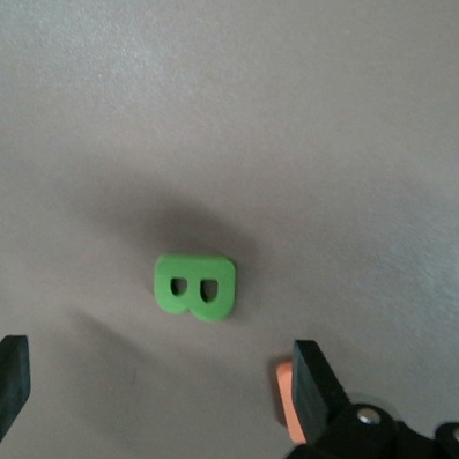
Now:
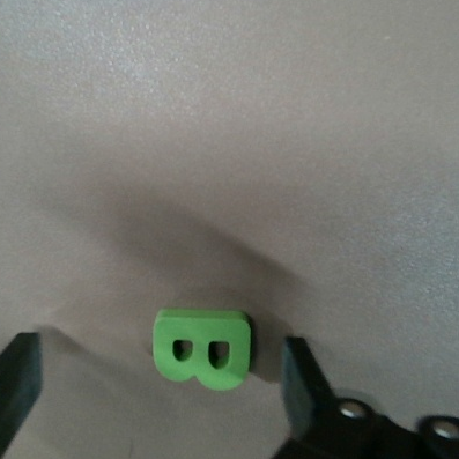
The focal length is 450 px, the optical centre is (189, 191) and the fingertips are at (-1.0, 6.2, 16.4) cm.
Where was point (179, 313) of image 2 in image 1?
[177, 257]
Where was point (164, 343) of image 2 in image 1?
[163, 281]
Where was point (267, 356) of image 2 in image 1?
[250, 294]
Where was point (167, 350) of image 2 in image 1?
[166, 287]
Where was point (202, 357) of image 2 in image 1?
[195, 293]
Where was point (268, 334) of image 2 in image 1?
[251, 277]
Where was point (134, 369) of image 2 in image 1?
[137, 304]
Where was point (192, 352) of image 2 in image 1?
[186, 288]
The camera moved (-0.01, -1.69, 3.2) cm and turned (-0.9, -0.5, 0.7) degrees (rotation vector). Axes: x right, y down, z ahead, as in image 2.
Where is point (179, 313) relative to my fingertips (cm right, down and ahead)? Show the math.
In image 1: (177, 257)
Lens distortion: small
With the camera's turn undone = (177, 257) rotated by (0.9, 0.5, -0.7) degrees = (182, 250)
Disparity in y = 250 - 313 = -63 px
Pixels from centre = 250 - 191 = 59 px
Depth = (focal length × move down - pixels from centre × move ahead) / disparity = (450 × (-1.69) - 59 × 3.2) / (-63) = (-760.5 - 188.8) / (-63) = -949.3 / (-63) = 15.1 cm
Right of the camera = (x - centre x) × depth / focal length = (179 - 189) × 15.1 / 450 = -0.3 cm
Down from the camera = (y - centre y) × depth / focal length = (313 - 191) × 15.1 / 450 = 4.1 cm
Offset = (right, down, depth) - fingertips = (-0.3, 4.1, 15.1) - (-1.0, 6.2, 16.4) = (0.7, -2.1, -1.3) cm
Would closing now pinch that exact spot? no
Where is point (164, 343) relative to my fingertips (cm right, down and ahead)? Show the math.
In image 1: (163, 281)
Lens distortion: small
With the camera's turn undone = (163, 281) rotated by (0.9, 0.5, -0.7) degrees = (168, 274)
Disparity in y = 274 - 343 = -69 px
Pixels from centre = 274 - 191 = 83 px
Depth = (focal length × move down - pixels from centre × move ahead) / disparity = (450 × (-1.69) - 83 × 3.2) / (-69) = (-760.5 - 265.6) / (-69) = -1026.1 / (-69) = 14.9 cm
Right of the camera = (x - centre x) × depth / focal length = (164 - 189) × 14.9 / 450 = -0.8 cm
Down from the camera = (y - centre y) × depth / focal length = (343 - 191) × 14.9 / 450 = 5.0 cm
Offset = (right, down, depth) - fingertips = (-0.8, 5.0, 14.9) - (-1.0, 6.2, 16.4) = (0.2, -1.2, -1.5) cm
Would closing now pinch that exact spot? maybe
